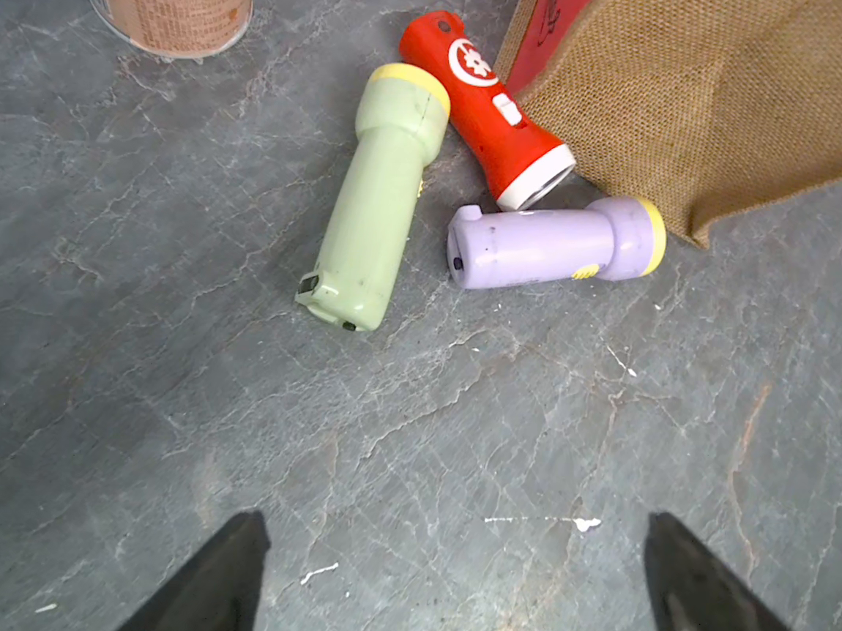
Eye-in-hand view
Along its longest axis, how long is the green flashlight at pixel (377, 203)? Use centimeters. Roughly is fine.
12

Any idea how wide the green flashlight at pixel (377, 203) is? Use centimeters. Roughly is fine.
4

How far is the red flashlight at pixel (487, 108) from where the picture was taken? Use centimeters. Roughly is fine.
27

How far into the scene is the lilac flashlight at pixel (553, 244), counting from the camera? Use centimeters. Roughly is fine.
26

How far are the green flashlight at pixel (377, 203) and the red flashlight at pixel (487, 108) from each other? Use centimeters. Roughly is fine.
9

